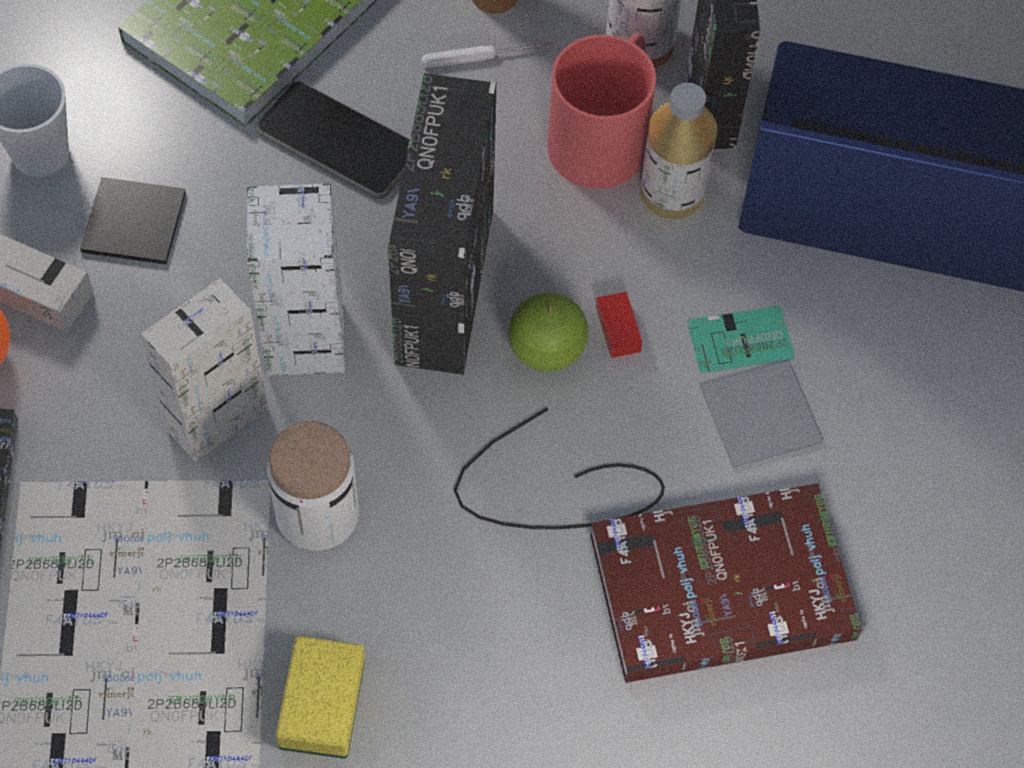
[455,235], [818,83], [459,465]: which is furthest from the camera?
[818,83]

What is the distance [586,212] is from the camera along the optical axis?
1853 mm

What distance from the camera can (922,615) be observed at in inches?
65.89

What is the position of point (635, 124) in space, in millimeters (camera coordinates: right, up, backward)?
(109, 229, -1794)

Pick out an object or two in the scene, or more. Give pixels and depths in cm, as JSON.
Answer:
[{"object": "phone", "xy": [336, 139], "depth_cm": 187.5}, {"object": "book", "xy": [723, 582], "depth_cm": 165.8}]

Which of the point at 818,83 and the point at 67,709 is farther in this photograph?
the point at 818,83

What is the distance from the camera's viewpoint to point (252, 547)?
1.689m

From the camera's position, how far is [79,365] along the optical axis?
1.766 metres

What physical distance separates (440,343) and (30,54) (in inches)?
20.54

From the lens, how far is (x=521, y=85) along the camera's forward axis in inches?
75.55

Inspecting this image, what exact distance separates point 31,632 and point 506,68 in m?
0.691

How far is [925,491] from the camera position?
172.7 cm

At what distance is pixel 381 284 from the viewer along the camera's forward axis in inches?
71.34

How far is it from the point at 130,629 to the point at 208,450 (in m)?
0.169

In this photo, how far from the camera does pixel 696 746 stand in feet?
5.302

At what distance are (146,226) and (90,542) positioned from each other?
1.009 ft

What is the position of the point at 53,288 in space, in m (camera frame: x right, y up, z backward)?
(-0.398, 0.083, -1.761)

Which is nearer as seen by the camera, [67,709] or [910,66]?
[67,709]
